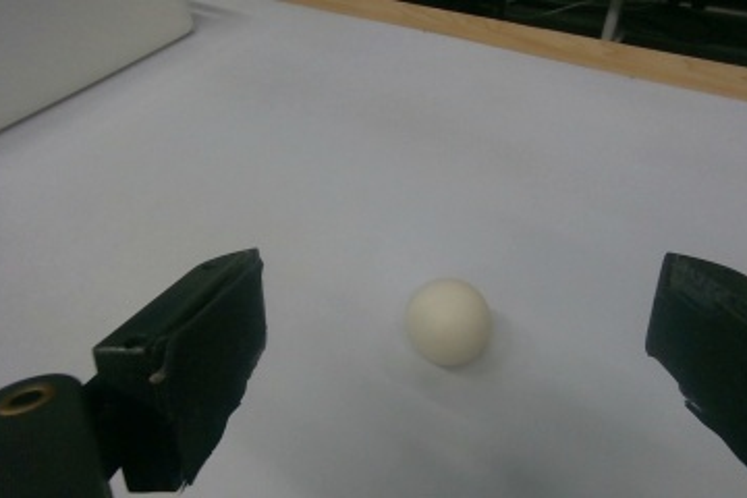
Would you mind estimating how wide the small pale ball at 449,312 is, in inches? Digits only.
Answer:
1.5
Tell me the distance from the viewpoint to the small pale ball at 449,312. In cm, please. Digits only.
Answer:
20.0
